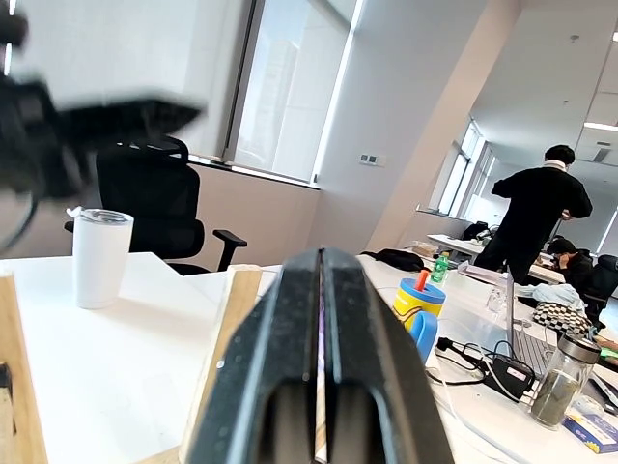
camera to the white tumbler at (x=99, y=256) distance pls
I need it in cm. 51.0 cm
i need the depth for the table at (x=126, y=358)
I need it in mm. 451 mm
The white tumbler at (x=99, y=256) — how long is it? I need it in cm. 18.2 cm
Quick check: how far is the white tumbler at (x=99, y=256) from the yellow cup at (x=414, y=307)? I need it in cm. 55.4 cm
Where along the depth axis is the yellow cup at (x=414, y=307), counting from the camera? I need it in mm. 508 mm
